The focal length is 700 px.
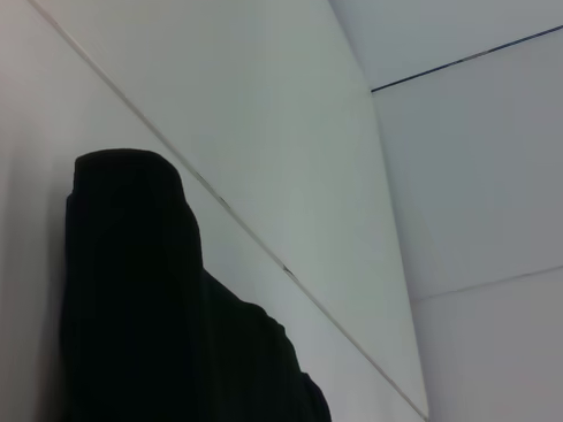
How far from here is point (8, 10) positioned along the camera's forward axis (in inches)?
11.72

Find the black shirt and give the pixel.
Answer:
(170,340)

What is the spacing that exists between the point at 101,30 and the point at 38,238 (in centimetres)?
14.0

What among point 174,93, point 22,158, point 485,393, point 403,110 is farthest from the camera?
point 403,110

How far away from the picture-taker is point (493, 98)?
99.5 centimetres

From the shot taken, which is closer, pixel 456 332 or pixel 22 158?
pixel 22 158

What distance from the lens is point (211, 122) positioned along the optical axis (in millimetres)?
473

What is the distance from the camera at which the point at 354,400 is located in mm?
601

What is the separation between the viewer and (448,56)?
1.045 metres

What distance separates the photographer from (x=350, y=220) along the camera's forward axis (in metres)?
0.759

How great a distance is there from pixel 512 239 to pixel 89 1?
0.682 m

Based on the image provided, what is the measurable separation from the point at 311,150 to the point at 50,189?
423 mm

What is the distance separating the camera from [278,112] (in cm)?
62.0

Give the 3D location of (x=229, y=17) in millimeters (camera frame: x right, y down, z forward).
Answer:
(-42, -158, 568)

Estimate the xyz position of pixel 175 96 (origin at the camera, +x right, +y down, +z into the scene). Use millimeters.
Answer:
(-66, -71, 431)

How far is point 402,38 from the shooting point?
1.034m

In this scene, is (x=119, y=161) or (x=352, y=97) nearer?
(x=119, y=161)

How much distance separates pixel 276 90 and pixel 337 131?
19.5cm
